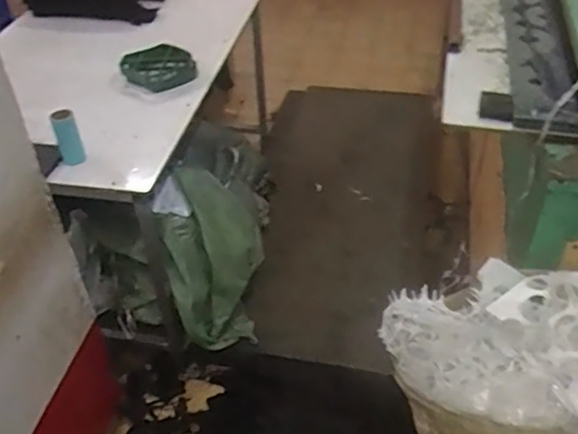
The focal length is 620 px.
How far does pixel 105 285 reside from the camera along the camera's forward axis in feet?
7.031

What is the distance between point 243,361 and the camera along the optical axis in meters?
1.997

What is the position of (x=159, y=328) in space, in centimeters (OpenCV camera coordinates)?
(-41.8, 36.2, 200.5)

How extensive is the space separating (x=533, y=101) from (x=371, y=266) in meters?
1.209

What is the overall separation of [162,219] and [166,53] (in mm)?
514

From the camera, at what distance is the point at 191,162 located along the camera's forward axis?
222.7cm

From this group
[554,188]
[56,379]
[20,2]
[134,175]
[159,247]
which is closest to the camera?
[554,188]

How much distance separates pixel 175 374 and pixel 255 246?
491mm

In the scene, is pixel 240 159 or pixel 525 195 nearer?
pixel 525 195

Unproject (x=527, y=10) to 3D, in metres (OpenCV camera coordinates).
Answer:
(0.591, -0.511, 1.532)

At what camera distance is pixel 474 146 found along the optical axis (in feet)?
7.113

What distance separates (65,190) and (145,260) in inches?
16.14

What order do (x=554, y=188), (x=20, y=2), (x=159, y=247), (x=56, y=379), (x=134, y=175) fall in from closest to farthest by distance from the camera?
1. (x=554, y=188)
2. (x=56, y=379)
3. (x=134, y=175)
4. (x=159, y=247)
5. (x=20, y=2)

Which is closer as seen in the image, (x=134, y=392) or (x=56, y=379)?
(x=56, y=379)

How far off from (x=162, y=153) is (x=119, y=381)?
2.735 feet

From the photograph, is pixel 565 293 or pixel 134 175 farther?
pixel 134 175

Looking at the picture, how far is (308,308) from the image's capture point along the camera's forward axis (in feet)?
7.751

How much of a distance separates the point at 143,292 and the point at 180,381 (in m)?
0.313

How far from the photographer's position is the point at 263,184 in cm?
236.5

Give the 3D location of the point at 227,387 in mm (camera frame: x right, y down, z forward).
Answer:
(-198, 547, 1985)

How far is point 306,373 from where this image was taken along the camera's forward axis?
195.9 centimetres

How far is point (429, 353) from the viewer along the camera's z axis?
1122 mm

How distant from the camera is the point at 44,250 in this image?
137.5 cm
